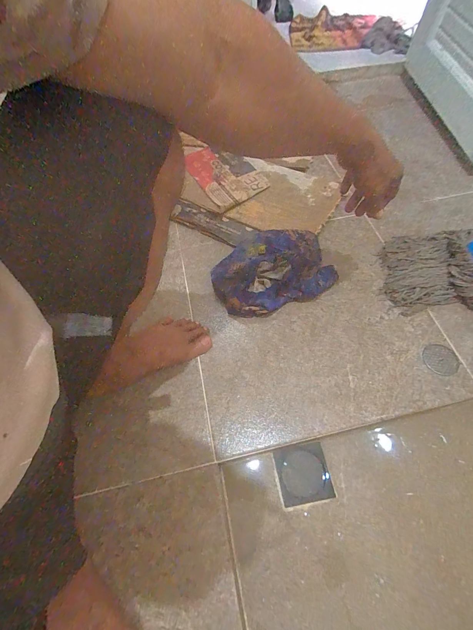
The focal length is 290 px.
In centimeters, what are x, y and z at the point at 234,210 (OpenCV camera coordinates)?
(-0.5, -28.3, 77.3)

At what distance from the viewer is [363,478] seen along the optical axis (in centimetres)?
54.7

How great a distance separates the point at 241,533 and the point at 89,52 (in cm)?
65.7

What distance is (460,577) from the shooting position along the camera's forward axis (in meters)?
0.471

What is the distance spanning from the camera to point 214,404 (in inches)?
21.37

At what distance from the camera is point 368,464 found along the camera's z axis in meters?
0.557

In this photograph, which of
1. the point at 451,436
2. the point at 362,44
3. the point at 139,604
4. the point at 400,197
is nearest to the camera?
the point at 139,604

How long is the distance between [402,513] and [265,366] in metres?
0.355

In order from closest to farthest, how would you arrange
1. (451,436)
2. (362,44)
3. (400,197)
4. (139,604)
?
(139,604), (451,436), (400,197), (362,44)

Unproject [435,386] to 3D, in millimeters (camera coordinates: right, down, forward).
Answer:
(377, 136, 540)

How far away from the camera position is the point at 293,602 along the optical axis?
0.467 metres

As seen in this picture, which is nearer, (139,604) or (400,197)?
(139,604)

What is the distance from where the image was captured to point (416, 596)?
46.3 centimetres

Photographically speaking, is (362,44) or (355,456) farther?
(362,44)

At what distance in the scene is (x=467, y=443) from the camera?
574 mm

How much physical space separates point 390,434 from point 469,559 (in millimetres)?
212

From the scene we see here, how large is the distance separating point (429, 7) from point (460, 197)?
826mm

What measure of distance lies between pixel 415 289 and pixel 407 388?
22.7cm

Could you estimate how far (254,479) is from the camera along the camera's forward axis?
1.828 ft

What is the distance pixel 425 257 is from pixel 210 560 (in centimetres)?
73.9

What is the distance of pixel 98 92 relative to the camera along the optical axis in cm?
19.4

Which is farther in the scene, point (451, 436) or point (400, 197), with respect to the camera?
point (400, 197)

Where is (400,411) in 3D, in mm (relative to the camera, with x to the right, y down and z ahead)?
(298, 177, 519)
